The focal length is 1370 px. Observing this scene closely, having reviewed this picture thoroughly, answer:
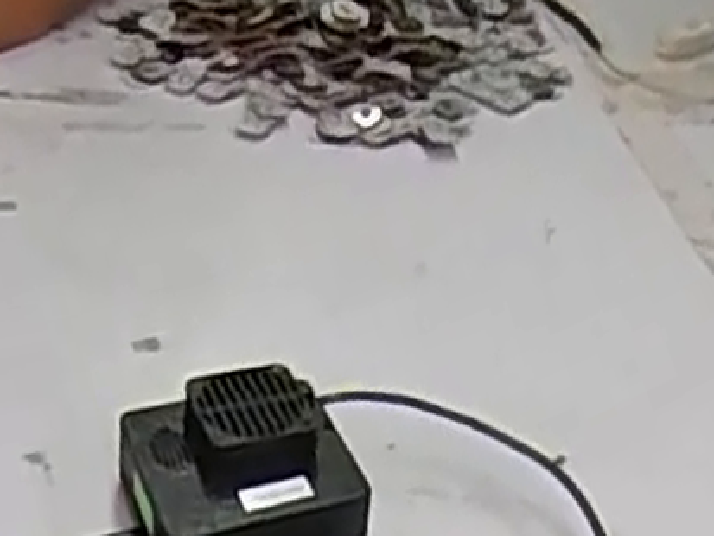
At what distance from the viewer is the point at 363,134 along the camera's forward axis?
31.10 inches

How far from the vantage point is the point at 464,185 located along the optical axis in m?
0.756

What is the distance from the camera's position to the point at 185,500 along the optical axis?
487 millimetres

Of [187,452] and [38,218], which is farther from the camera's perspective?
[38,218]

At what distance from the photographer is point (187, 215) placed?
68.1cm

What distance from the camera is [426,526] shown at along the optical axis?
20.91 inches

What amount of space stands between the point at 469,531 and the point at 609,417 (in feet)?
0.336

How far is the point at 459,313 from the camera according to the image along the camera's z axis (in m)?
0.641

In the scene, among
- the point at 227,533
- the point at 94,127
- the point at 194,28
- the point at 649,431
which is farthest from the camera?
the point at 194,28

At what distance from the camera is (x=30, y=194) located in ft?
2.304

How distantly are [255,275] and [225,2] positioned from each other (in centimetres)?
29.8

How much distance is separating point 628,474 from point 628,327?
0.107m

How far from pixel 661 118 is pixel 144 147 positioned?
32.6 cm

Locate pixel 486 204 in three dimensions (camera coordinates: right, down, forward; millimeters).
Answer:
(69, -34, 731)

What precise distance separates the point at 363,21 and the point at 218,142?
0.622ft

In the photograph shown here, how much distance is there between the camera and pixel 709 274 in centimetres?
71.1

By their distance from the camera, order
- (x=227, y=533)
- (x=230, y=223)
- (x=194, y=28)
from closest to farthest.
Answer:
(x=227, y=533), (x=230, y=223), (x=194, y=28)

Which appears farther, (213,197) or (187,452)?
(213,197)

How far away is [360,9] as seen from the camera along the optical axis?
0.918m

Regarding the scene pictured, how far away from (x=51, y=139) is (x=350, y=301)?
0.716ft

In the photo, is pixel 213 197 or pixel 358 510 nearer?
pixel 358 510

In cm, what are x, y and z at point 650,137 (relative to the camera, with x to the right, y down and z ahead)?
(18.0, -8.0, 84.0)

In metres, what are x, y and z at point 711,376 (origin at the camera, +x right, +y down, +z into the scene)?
(0.163, 0.050, 0.627)
